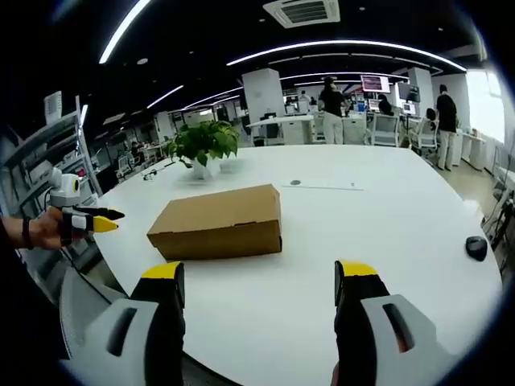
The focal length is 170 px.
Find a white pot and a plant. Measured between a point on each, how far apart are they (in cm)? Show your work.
White pot: pixel (203, 172), depth ≈ 81.2 cm
Plant: pixel (213, 138), depth ≈ 73.3 cm
Gap across the image ≈ 16.3 cm
Depth gap = 81.2 - 73.3 = 7.9 cm
Distance = sqrt(gap across the image^2 + depth gap^2) = sqrt(16.3^2 + 7.9^2) = 18.1 cm
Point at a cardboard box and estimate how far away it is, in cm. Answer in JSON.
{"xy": [233, 223], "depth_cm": 30.7}
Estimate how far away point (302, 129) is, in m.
2.996
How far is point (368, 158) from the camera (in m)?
0.701
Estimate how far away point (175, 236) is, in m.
0.315
